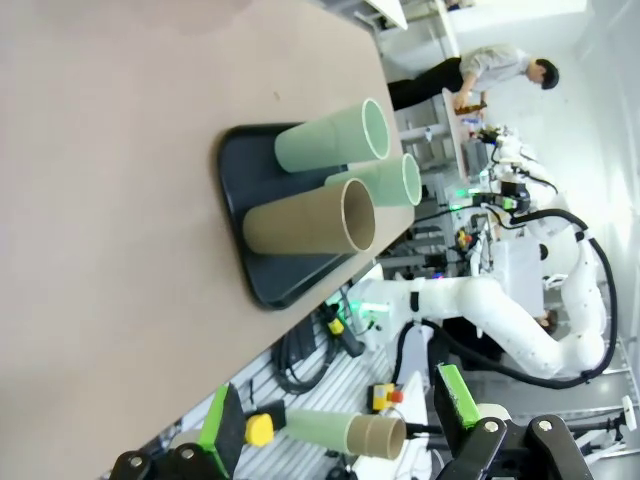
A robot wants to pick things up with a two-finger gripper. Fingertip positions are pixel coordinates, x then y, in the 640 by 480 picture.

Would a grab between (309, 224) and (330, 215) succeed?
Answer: Yes

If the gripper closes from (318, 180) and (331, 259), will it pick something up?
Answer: Yes

